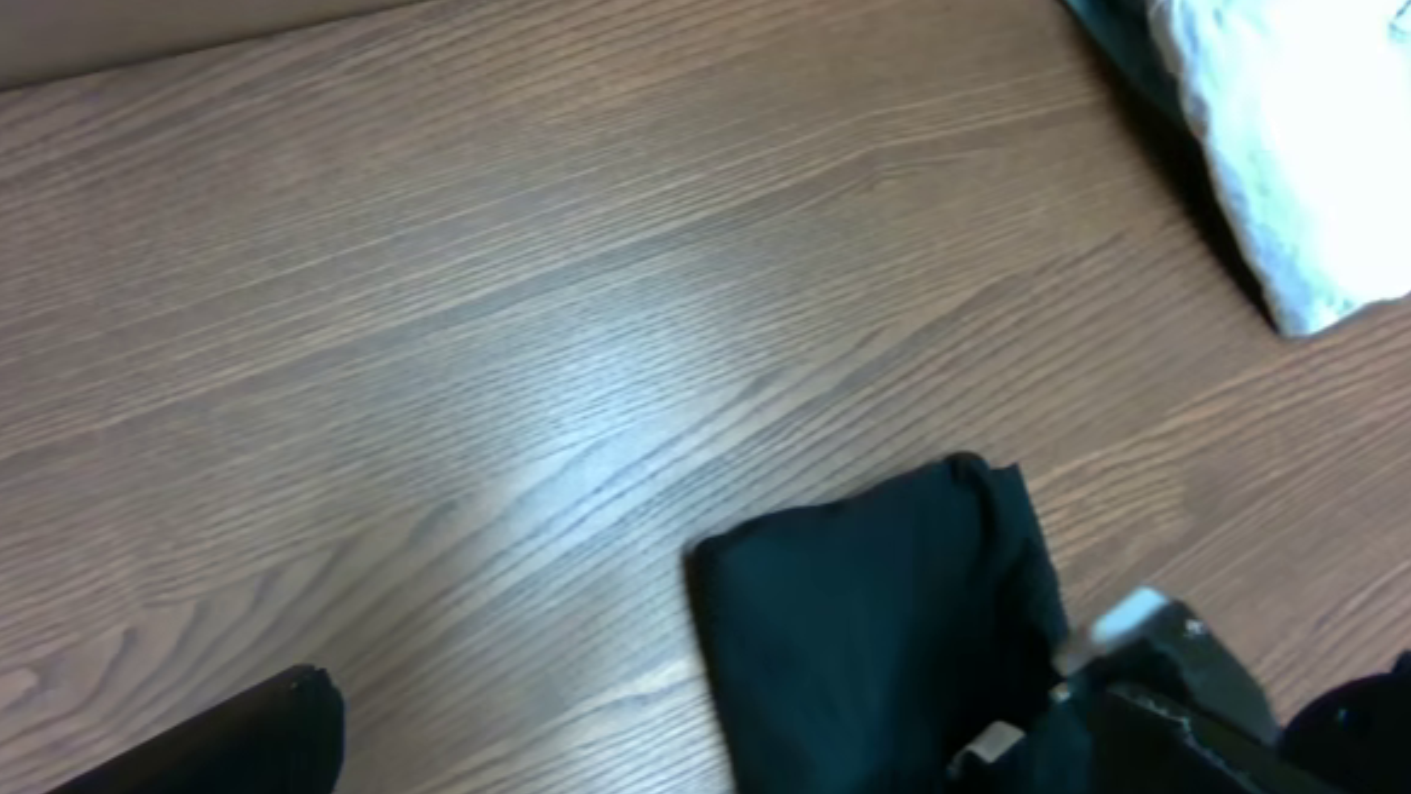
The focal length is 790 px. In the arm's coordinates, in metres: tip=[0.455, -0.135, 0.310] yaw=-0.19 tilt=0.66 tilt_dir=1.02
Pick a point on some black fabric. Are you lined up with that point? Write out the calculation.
Black fabric: at (877, 611)
Where the gripper would land if lowered vertically: (554, 593)
Gap right in the picture ≈ 0.164 m
Gap up in the picture ≈ -0.008 m
Picture right, in the arm's axes = (cos(yaw), sin(yaw)) = (cos(-0.19), sin(-0.19)) = (0.982, -0.189)
Picture up, in the arm's axes = (-sin(yaw), cos(yaw)) = (0.189, 0.982)
Move = gap right × picture right + gap up × picture up = 0.164 × (0.982, -0.189) + (-0.008) × (0.189, 0.982) = (0.160, -0.039) m
Goal = tip + move = (0.455, -0.135) + (0.160, -0.039) = (0.615, -0.174) m
Distance to move = √(0.160² + (-0.039)²) = 0.165 m
Lined up (within 0.02 m)? 0.165 ≥ 0.02, so no
